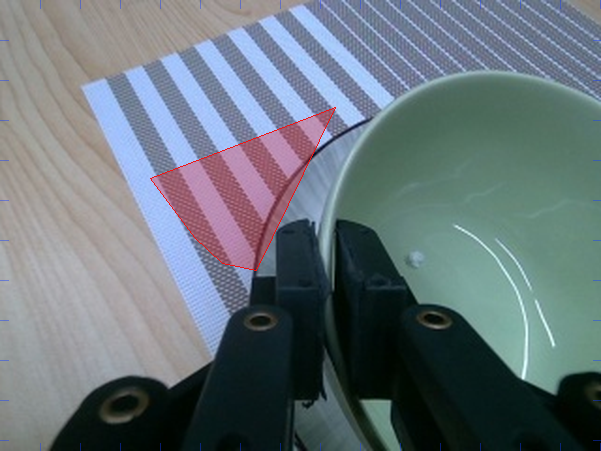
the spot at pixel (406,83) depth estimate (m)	0.239
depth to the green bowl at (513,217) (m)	0.166
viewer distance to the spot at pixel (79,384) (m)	0.160
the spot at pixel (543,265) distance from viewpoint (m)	0.164
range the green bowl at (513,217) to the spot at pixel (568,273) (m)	0.028
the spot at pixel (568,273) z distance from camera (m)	0.158
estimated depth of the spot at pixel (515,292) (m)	0.167
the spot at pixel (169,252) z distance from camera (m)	0.187
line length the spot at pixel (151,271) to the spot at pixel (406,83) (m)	0.175
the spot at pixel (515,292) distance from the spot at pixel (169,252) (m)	0.149
